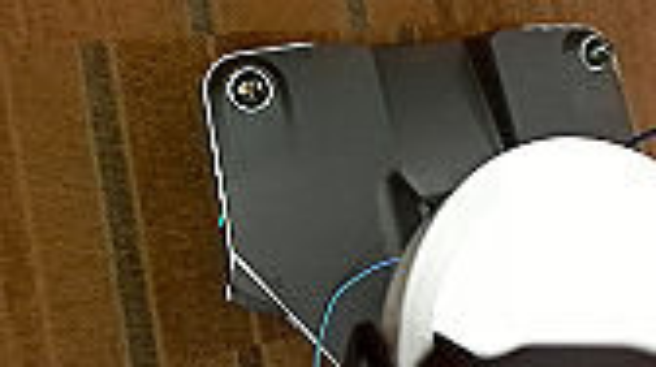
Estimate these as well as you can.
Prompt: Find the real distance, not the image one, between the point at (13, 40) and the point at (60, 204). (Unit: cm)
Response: 29.5 centimetres.

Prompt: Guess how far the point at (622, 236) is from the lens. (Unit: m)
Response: 0.140 metres.

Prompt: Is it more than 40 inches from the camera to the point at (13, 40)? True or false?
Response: False.

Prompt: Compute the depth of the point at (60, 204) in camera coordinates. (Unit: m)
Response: 0.624 metres.

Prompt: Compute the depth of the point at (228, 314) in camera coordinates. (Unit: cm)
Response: 68.8 centimetres.

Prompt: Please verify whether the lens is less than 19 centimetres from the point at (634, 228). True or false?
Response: True.

